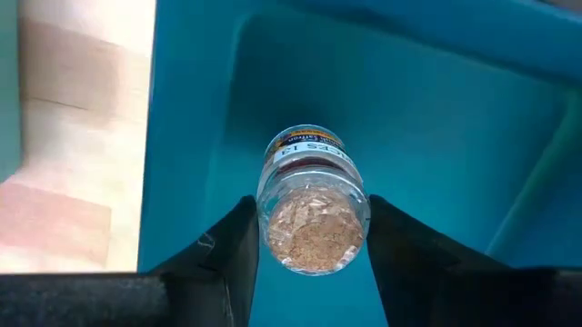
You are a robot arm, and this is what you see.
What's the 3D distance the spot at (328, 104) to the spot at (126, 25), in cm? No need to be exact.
10 cm

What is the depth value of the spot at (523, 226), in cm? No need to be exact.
16 cm

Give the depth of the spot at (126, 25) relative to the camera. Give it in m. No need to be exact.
0.14 m

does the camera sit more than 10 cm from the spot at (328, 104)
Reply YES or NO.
YES

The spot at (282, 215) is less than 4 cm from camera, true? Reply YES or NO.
NO

